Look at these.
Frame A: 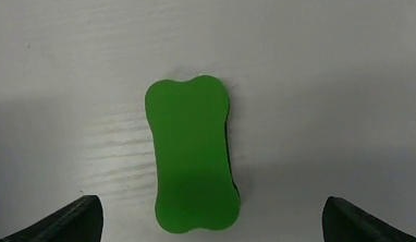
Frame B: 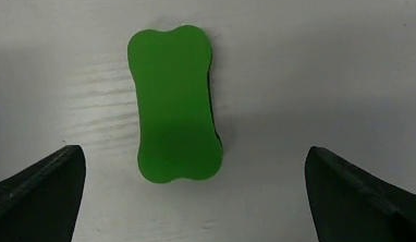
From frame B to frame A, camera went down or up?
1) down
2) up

2) up

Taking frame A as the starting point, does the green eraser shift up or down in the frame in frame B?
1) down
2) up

2) up

